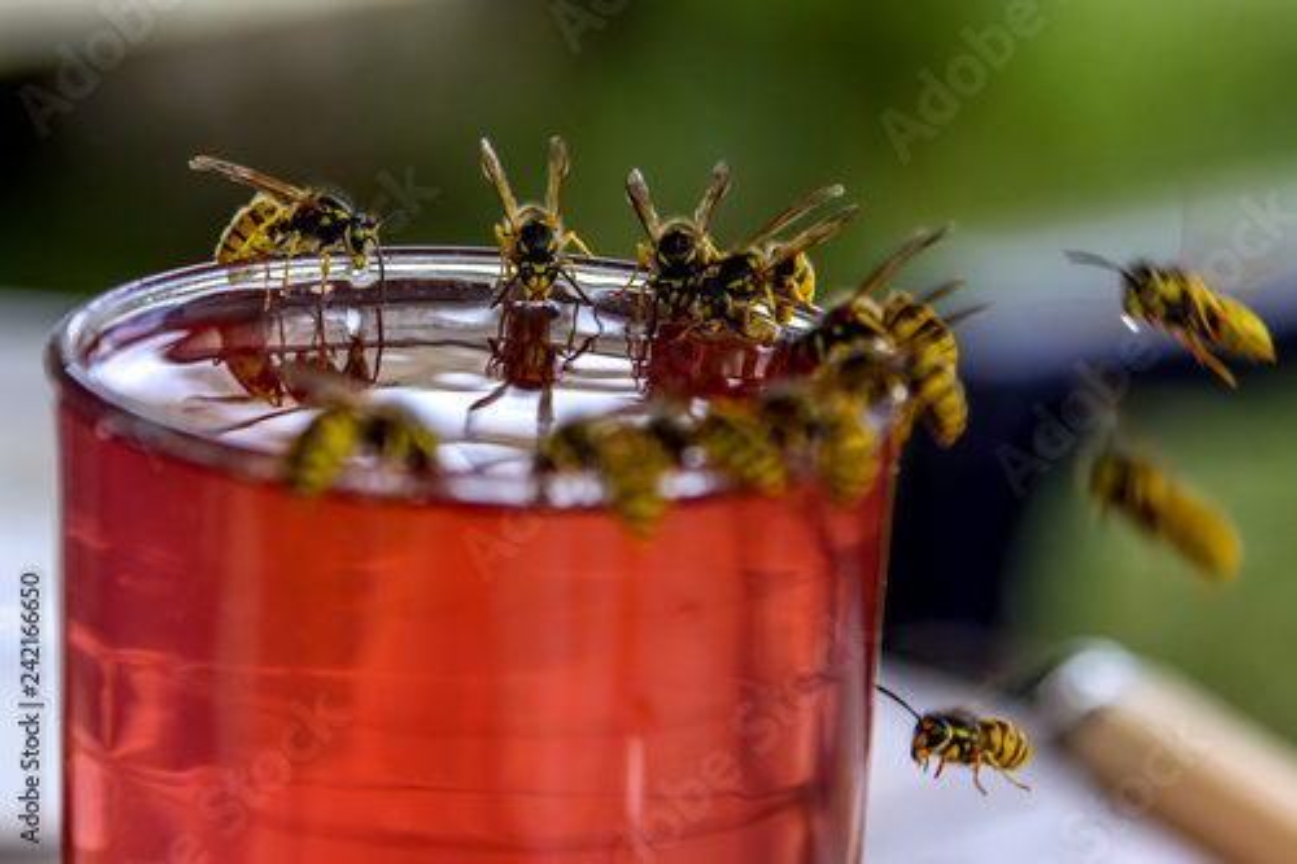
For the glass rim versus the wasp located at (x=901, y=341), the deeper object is the wasp.
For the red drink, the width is 6 cm.
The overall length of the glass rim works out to 7 cm.
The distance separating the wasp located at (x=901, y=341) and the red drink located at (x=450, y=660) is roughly 6 cm.
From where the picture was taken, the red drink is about 21 cm away.
